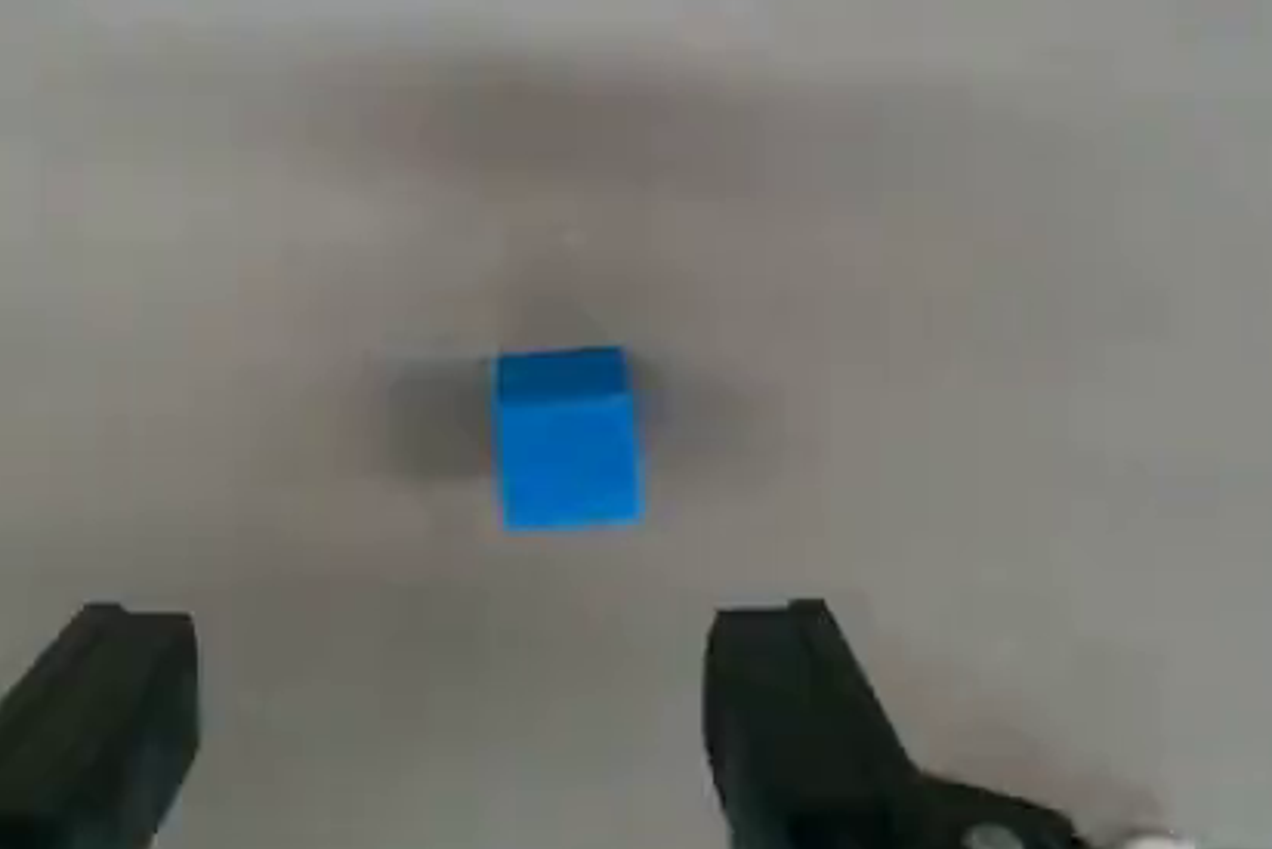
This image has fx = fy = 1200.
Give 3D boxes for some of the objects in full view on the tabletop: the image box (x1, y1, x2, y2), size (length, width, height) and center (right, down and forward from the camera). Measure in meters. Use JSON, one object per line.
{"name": "blue cube", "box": [494, 346, 642, 531], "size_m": [0.037, 0.035, 0.036], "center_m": [-0.019, 0.001, 0.319]}

